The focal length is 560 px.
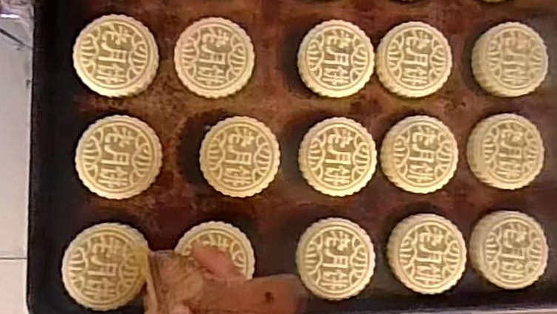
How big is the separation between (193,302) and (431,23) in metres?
0.35

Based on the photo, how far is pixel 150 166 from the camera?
50.8 cm

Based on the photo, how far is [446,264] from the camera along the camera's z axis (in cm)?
52.5

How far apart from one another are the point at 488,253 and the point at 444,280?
51 mm

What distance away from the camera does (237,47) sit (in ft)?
1.70

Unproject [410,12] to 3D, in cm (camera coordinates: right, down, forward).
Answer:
(13.4, -14.7, 55.6)

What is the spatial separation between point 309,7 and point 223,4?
0.276 ft

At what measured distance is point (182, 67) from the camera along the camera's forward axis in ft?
1.69

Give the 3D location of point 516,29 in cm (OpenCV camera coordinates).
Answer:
(23.7, -12.7, 53.9)

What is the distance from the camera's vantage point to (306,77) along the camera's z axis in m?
0.53

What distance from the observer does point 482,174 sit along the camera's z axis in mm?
541

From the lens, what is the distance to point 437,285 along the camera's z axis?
1.721 ft

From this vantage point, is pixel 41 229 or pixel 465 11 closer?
pixel 41 229

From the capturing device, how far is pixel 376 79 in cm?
54.7

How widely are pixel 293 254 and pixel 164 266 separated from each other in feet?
0.43

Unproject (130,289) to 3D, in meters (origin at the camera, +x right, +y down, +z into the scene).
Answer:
(-0.126, 0.112, 0.504)

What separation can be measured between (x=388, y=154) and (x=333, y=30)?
12.9 cm

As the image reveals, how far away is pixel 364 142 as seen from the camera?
1.722 feet

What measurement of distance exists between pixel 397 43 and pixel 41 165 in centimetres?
34.1

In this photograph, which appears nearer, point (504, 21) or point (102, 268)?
point (102, 268)

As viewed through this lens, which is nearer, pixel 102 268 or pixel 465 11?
pixel 102 268
